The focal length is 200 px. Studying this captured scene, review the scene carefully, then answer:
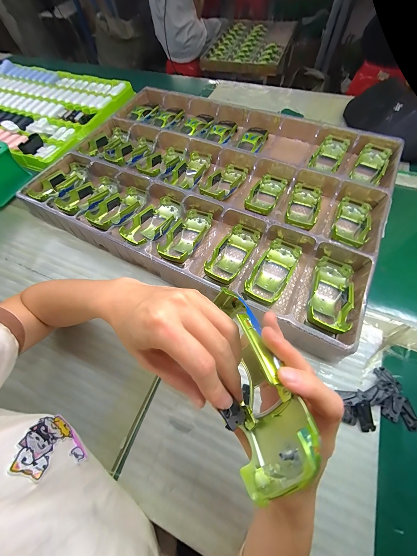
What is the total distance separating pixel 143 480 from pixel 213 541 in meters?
0.10

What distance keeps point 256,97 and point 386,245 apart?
562mm

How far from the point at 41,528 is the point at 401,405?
380mm

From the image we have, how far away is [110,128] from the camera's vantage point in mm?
519

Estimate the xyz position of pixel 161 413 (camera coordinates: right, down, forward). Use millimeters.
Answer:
(-63, 180, 272)

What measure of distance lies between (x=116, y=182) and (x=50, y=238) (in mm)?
178

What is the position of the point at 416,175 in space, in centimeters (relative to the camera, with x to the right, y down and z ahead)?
(44.3, -21.9, 43.6)

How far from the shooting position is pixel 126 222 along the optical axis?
397mm

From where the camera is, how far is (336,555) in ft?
0.69

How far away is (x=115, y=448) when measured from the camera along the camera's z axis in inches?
10.27

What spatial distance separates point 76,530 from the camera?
6.31 inches

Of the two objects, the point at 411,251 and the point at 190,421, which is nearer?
the point at 190,421

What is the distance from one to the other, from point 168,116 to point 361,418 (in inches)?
27.80

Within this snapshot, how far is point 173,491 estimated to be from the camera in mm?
237

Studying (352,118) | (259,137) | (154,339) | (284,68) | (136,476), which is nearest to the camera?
(154,339)

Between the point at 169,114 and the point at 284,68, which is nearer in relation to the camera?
the point at 169,114

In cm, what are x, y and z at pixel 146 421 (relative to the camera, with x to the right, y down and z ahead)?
(-8.3, 19.1, 27.2)

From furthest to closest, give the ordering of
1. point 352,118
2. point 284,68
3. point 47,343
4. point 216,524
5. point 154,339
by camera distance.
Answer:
point 284,68 > point 352,118 > point 47,343 > point 216,524 > point 154,339

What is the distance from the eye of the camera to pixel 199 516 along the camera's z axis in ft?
0.74

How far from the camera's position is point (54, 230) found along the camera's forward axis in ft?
1.39

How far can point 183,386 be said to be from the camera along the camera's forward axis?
0.14 metres

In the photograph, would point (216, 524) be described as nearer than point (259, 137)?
Yes

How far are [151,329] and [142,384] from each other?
0.21 m
